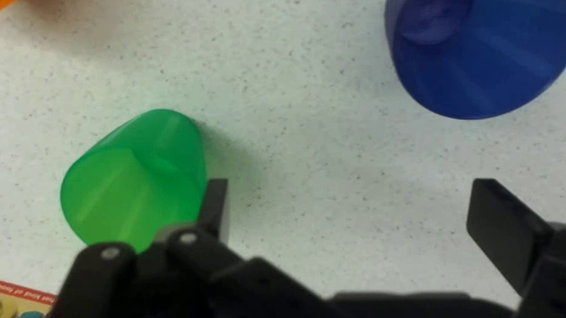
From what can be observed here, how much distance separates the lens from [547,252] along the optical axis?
0.110 meters

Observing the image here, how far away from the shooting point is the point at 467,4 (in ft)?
0.850

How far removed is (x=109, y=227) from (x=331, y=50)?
171 millimetres

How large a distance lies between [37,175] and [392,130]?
0.252 metres

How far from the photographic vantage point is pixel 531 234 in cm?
12.9

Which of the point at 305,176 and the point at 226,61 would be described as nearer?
the point at 226,61

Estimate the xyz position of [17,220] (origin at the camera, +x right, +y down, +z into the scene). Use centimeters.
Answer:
(-20.4, 4.7, 33.5)

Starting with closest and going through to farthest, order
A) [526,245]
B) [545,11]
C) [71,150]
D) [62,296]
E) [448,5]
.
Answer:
[62,296] < [526,245] < [545,11] < [448,5] < [71,150]

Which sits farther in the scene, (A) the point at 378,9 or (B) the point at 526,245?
(A) the point at 378,9

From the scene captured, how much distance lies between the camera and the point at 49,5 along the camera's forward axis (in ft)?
0.841

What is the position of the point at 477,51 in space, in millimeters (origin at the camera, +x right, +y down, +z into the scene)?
(105, -59, 246)

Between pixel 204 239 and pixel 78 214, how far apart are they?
0.160m

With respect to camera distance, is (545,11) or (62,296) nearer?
(62,296)

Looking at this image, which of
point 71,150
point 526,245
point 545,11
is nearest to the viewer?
point 526,245

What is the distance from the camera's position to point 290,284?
9.3 centimetres

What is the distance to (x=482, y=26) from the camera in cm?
25.1

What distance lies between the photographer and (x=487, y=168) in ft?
1.029

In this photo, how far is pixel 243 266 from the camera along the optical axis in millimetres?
98

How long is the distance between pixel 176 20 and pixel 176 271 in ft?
0.628

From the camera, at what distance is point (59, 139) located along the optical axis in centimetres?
30.1

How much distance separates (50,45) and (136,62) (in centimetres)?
5.4

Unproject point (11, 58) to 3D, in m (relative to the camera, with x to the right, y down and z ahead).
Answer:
(-0.172, -0.064, 0.272)

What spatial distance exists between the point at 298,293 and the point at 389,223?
0.848 ft
